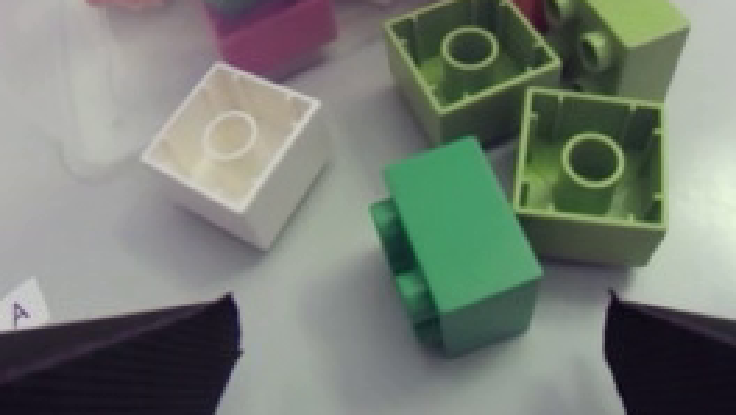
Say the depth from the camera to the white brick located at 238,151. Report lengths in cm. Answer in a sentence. Measured from the camera, the white brick located at 238,151 is 13.9 centimetres away.
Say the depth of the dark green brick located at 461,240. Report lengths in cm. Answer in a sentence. Measured from the camera, the dark green brick located at 461,240 is 10.9 centimetres away.
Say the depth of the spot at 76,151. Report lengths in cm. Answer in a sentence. Measured from the camera, the spot at 76,151 is 17.3 centimetres away.
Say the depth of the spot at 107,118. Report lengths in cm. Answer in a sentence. Measured from the camera, the spot at 107,118 is 16.8 centimetres away.
